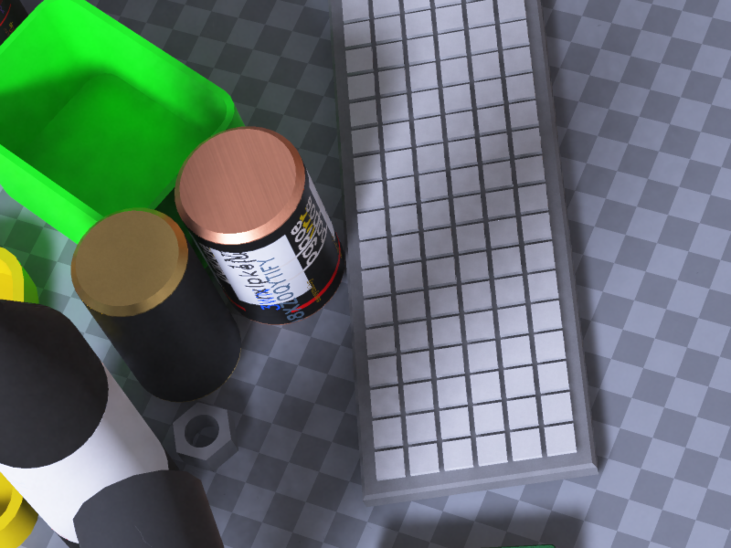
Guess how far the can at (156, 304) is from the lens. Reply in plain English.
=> The range from the camera to the can at (156, 304) is 1.27 m.
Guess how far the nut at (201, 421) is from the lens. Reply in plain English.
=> The range from the camera to the nut at (201, 421) is 1.36 m.
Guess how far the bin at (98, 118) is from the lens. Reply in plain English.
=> The range from the camera to the bin at (98, 118) is 1.47 m.
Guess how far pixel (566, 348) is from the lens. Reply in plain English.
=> The range from the camera to pixel (566, 348) is 1.32 m.
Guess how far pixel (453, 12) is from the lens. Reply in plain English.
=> The range from the camera to pixel (453, 12) is 1.44 m.
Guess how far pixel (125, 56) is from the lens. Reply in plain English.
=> The range from the camera to pixel (125, 56) is 1.43 m.
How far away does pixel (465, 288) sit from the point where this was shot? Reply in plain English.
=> In camera coordinates, pixel (465, 288) has a depth of 1.35 m.
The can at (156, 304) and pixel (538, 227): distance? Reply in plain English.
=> Taking depth into account, the can at (156, 304) and pixel (538, 227) are 0.23 m apart.
